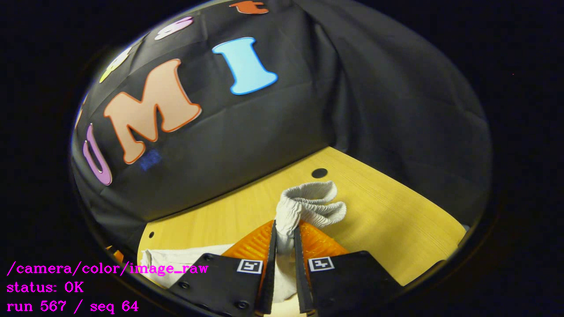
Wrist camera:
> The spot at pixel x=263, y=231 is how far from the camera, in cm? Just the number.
11.4
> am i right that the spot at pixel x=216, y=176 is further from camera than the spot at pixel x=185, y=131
Yes.
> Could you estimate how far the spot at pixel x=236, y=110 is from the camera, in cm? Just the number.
41.2
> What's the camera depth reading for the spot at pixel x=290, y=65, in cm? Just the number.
42.9
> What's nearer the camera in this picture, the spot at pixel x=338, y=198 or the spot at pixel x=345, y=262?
spot at pixel x=345, y=262
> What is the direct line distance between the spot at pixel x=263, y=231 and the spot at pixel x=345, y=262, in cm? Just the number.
8.0
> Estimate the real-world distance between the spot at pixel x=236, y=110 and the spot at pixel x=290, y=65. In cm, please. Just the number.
29.8
